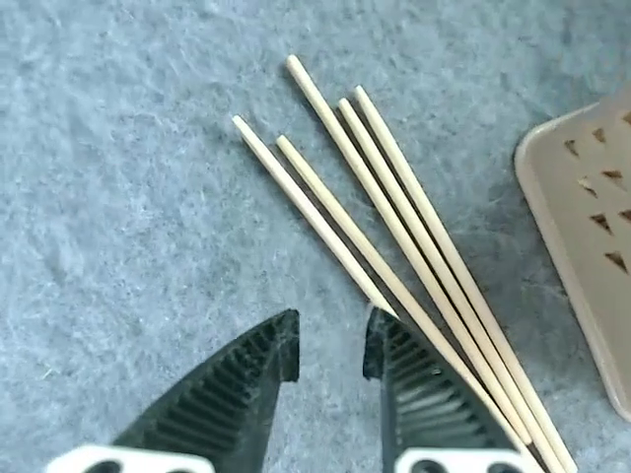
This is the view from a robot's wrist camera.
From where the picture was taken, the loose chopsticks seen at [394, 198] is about 194 millimetres away.
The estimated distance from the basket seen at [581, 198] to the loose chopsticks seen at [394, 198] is 74 millimetres.
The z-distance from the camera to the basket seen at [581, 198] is 179 millimetres.
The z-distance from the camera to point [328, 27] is 198 millimetres.
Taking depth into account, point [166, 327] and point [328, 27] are 146 millimetres apart.
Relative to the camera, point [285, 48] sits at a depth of 194 millimetres.
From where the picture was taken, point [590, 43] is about 217 millimetres away.
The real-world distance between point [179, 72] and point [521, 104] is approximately 154 millimetres.
